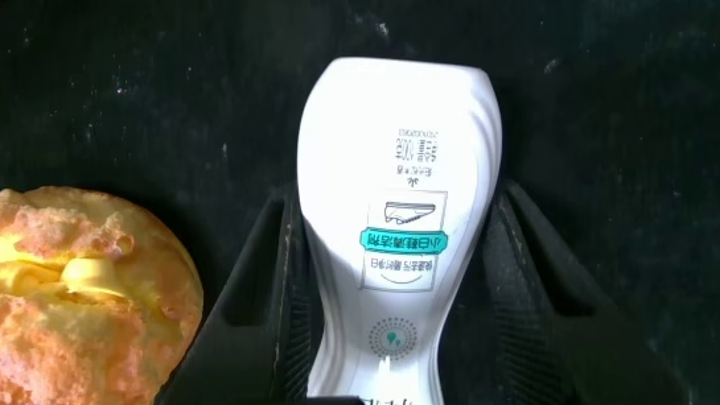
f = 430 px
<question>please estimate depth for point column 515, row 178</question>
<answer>12.0 centimeters</answer>
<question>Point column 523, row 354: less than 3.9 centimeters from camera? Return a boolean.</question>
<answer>false</answer>
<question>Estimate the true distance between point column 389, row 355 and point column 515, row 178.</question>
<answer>6.0 centimeters</answer>
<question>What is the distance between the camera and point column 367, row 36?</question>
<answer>11.4 centimeters</answer>
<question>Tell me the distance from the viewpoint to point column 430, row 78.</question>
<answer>9.8 centimeters</answer>
